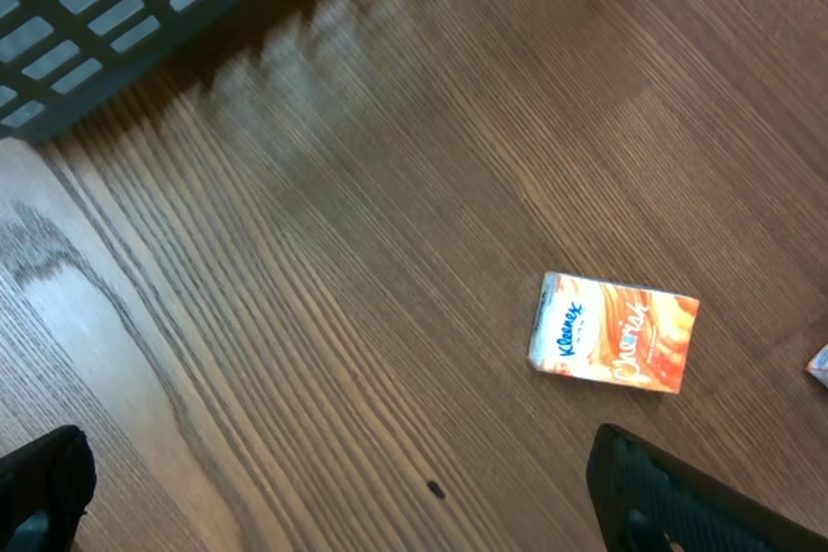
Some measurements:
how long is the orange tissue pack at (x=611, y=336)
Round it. 7 cm
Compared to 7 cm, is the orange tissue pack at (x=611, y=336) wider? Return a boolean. false
